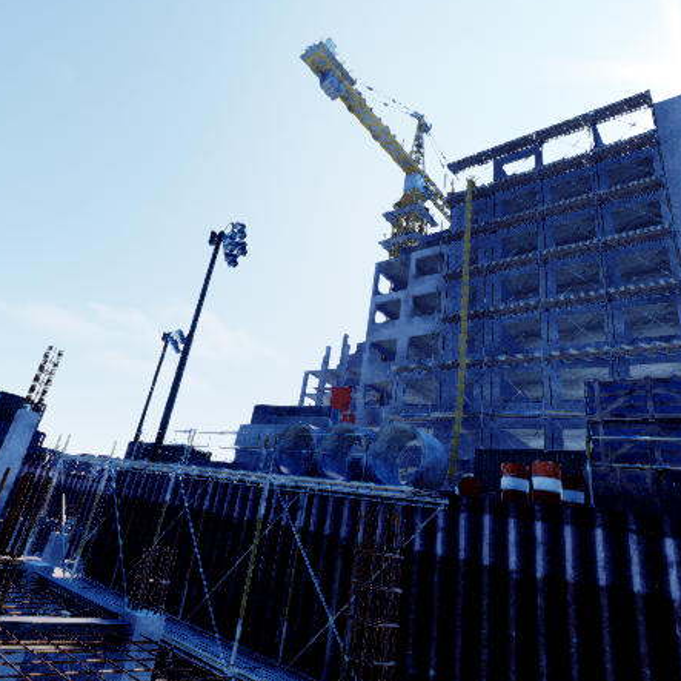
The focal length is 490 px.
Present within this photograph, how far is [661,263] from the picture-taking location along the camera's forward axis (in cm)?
3640

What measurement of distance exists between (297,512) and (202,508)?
4.10 meters

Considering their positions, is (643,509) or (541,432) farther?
(541,432)

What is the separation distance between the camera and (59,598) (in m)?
10.5

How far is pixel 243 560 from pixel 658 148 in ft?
123

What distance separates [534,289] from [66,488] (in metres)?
44.5

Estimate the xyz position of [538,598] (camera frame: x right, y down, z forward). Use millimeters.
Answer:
(3485, 4545, 9543)

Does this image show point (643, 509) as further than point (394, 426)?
No

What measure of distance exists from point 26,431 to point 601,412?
1731cm

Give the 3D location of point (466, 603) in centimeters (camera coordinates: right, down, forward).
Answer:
(239, 504, 1028)

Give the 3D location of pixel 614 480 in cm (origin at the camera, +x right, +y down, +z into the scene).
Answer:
(524, 264, 1026)

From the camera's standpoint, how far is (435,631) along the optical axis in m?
10.4

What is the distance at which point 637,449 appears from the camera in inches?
404

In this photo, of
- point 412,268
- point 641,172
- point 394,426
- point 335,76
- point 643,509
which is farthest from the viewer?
point 335,76

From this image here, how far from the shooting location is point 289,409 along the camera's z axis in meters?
20.9

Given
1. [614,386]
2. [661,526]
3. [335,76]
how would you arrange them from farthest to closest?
1. [335,76]
2. [614,386]
3. [661,526]

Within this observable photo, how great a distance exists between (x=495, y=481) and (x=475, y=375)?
34.2 feet

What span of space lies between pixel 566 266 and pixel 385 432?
97.2 ft

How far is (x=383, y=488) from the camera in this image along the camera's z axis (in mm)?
11009

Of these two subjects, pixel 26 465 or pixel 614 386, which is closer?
pixel 614 386

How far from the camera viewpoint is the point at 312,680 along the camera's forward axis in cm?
1136

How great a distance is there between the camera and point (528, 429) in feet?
115

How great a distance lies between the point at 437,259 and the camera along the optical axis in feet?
155
